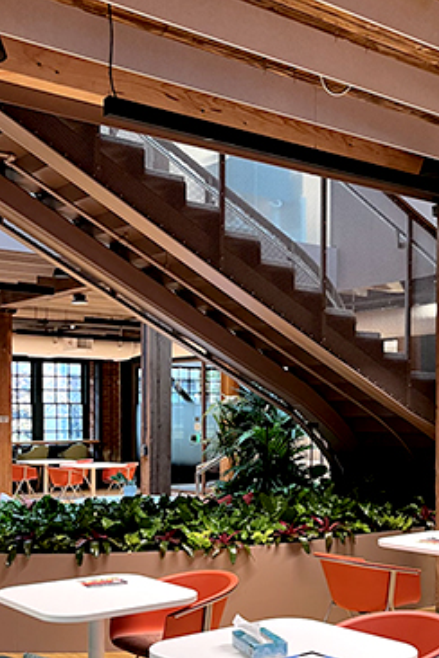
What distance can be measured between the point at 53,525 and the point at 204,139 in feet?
9.30

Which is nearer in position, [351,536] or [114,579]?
[114,579]

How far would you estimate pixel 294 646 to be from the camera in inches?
125

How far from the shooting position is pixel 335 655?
304 cm

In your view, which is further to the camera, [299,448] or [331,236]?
[299,448]

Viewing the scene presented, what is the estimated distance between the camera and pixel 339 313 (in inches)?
280

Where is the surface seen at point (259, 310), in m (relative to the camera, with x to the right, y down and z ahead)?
(0.31, -0.14, 6.81)

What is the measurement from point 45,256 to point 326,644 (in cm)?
566

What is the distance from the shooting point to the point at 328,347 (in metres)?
7.00

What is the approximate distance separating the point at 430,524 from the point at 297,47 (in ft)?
14.5

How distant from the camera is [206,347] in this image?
27.5ft

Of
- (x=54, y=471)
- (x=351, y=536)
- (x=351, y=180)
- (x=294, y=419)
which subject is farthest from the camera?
(x=54, y=471)

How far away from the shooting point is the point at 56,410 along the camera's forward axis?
1936cm

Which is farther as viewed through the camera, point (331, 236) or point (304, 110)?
point (331, 236)

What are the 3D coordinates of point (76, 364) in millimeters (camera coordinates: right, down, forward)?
(-3187, 783, 19640)

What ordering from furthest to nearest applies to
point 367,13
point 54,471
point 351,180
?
point 54,471 → point 351,180 → point 367,13

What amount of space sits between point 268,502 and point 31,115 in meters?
3.41

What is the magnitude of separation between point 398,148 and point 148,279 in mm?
2458

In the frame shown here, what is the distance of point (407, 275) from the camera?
7229mm

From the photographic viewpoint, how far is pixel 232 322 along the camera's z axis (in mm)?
7954

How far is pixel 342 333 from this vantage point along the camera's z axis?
7101 millimetres

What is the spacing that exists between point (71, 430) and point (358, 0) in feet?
53.1

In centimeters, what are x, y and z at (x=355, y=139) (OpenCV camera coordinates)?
(97, -135, 654)
